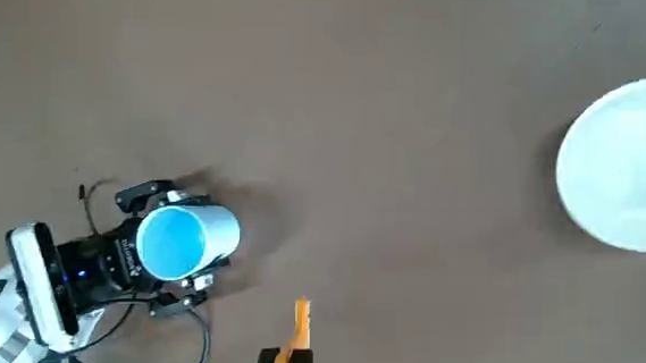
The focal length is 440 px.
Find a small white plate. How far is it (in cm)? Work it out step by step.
Pixel: (615, 160)
Endpoints: (615, 90), (615, 245)
Size in the image = 245 - 90 = 155 px
Actual size ≈ 11.1 cm
Distance = focal length × actual size / size in the image = 440 × 11.1 / 155 = 31.5 cm
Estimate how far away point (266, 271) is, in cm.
48.1
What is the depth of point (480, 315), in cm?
40.6
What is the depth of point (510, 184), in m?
0.379
